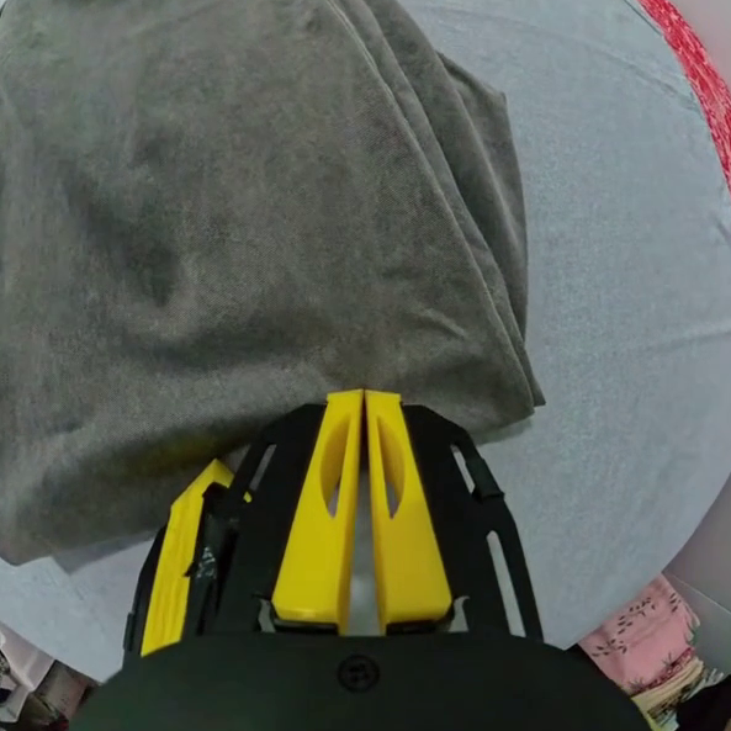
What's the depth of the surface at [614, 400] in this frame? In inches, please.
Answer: 12.7 in.
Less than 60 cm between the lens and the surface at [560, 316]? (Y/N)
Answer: Y.
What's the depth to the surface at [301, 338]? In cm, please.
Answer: 24.1 cm.
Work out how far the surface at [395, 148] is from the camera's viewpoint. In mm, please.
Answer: 219 mm.
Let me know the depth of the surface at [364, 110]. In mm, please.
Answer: 216 mm.
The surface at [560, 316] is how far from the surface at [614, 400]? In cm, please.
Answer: 12.6 cm.
